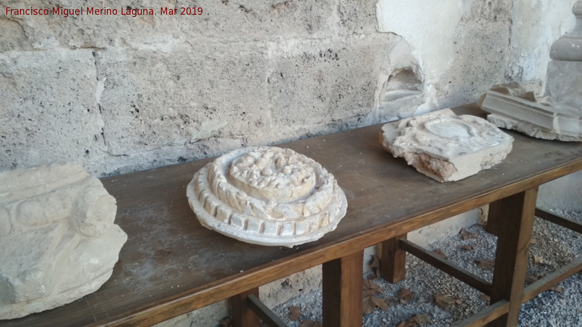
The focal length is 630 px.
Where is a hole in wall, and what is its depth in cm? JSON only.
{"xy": [402, 85], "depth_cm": 232.6}
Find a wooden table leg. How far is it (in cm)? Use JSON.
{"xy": [512, 251], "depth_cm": 193.4}
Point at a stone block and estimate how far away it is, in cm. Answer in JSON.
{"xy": [183, 101], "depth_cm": 181.3}
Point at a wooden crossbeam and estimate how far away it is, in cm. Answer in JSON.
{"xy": [447, 266], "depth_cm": 216.0}
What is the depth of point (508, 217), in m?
1.909
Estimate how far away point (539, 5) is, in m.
2.560
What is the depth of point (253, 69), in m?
1.894
